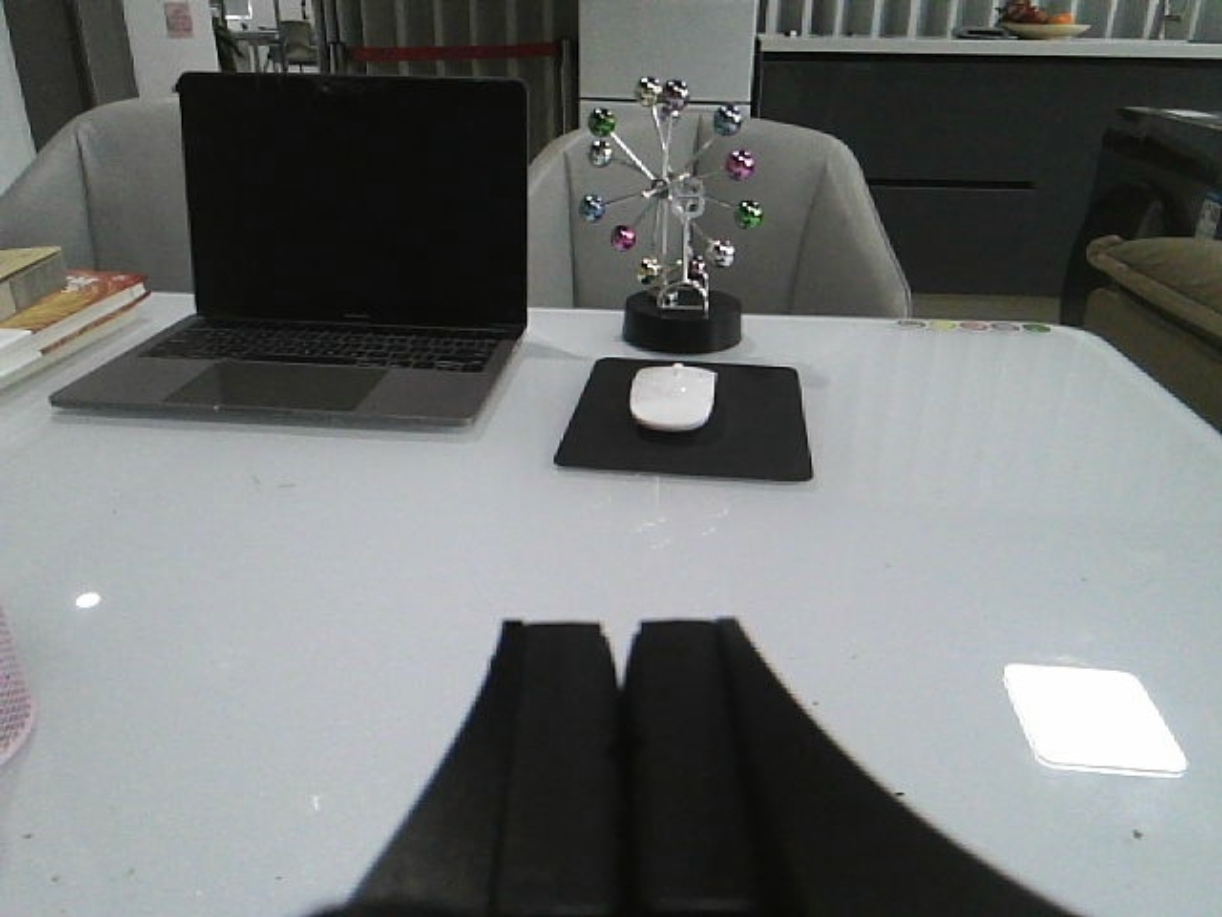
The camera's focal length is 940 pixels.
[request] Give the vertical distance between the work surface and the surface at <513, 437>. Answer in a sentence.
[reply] Relative to the work surface, the height of the surface at <513, 437> is 0.0cm.
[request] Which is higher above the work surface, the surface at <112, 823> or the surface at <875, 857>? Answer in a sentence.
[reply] Of the surface at <112, 823> and the surface at <875, 857>, the surface at <875, 857> is higher.
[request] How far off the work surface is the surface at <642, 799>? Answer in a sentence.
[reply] Relative to the work surface, the height of the surface at <642, 799> is 19.6cm.
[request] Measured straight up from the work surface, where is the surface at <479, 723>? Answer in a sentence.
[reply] The surface at <479, 723> is 19.6cm above the work surface.
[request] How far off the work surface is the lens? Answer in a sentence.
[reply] The camera is 26.2cm above the work surface.
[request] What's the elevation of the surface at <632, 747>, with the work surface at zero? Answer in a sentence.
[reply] Measured up from the work surface, the surface at <632, 747> is at 19.4cm.
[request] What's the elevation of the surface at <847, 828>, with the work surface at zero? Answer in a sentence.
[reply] Measured up from the work surface, the surface at <847, 828> is at 20.0cm.
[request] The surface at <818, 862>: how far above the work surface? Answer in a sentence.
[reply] The surface at <818, 862> is 20.1cm above the work surface.
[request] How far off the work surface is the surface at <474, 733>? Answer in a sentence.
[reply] Measured up from the work surface, the surface at <474, 733> is at 19.6cm.
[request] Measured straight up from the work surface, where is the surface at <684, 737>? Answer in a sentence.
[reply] The surface at <684, 737> is 19.5cm above the work surface.
